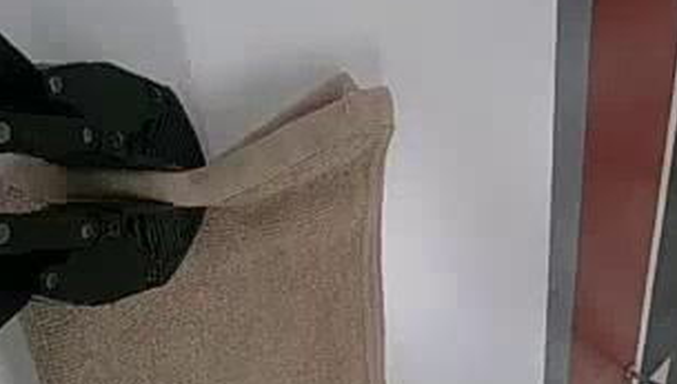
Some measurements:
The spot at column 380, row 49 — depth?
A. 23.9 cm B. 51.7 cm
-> A
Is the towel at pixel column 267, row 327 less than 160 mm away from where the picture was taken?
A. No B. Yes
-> A
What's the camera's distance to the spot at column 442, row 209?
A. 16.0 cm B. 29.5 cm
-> B
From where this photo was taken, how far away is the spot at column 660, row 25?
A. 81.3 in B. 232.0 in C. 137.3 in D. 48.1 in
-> A
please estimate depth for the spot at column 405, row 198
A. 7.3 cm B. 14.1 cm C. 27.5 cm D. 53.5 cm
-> C
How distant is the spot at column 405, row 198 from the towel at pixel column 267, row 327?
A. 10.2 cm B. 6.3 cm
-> A
